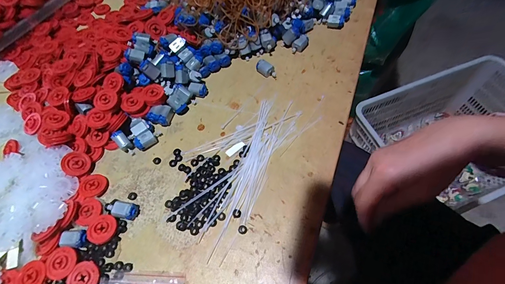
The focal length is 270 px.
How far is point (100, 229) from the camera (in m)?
0.305
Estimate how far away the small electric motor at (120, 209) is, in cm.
32.4
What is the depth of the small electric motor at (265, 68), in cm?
42.9
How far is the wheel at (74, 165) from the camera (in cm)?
35.2
